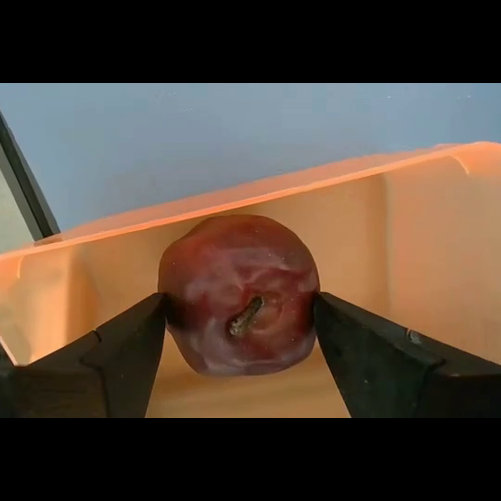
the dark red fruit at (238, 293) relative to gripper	0.1 centimetres left; 0.9 centimetres up; 1.0 centimetres back.
